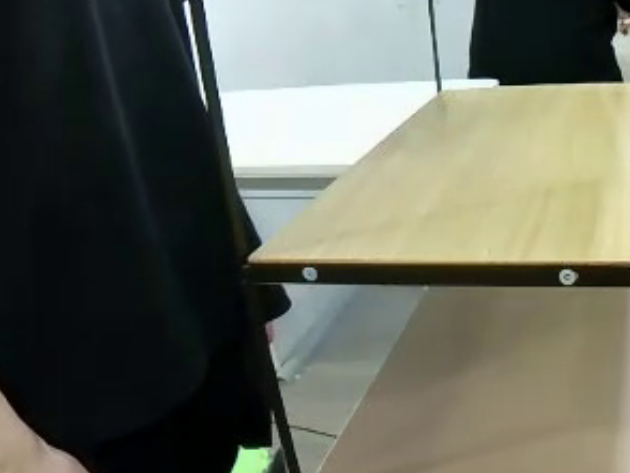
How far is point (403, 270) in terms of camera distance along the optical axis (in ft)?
1.204

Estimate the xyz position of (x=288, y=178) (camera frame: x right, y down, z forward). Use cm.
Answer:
(-4.5, -9.4, 125.4)

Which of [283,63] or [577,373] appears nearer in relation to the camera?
[577,373]

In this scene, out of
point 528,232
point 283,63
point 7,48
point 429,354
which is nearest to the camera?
point 528,232

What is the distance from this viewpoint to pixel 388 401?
54.3 cm

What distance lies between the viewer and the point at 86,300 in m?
0.556

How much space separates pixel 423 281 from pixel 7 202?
0.997 feet

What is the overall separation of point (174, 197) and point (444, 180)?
0.856 ft

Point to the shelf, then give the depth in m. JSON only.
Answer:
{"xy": [483, 178], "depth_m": 0.460}

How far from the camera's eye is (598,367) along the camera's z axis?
1.734 feet

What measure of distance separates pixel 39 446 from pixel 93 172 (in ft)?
0.646

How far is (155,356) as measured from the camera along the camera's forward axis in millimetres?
596

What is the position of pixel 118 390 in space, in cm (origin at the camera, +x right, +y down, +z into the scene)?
(-15.4, 11.7, 57.8)

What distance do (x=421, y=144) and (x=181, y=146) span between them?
213 millimetres

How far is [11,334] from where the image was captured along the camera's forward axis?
0.525 metres

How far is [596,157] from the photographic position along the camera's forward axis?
1.530ft

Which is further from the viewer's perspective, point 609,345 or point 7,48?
point 609,345

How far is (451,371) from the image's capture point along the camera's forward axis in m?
0.566
